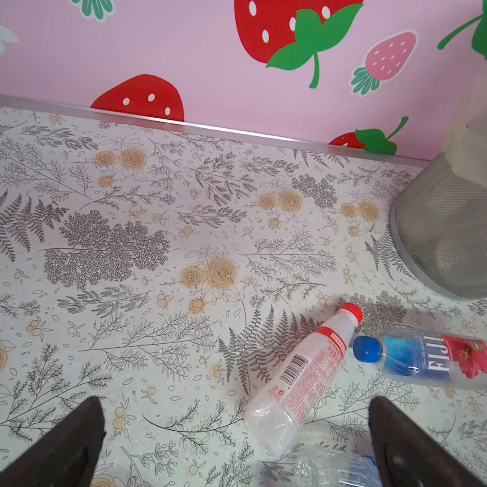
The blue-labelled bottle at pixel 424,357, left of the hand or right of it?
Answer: right
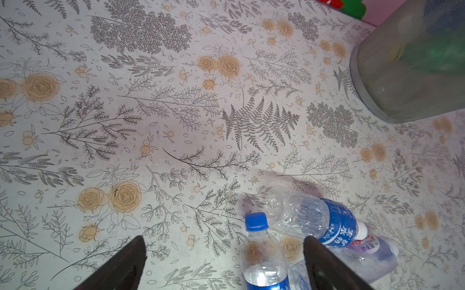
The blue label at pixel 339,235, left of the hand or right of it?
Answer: right
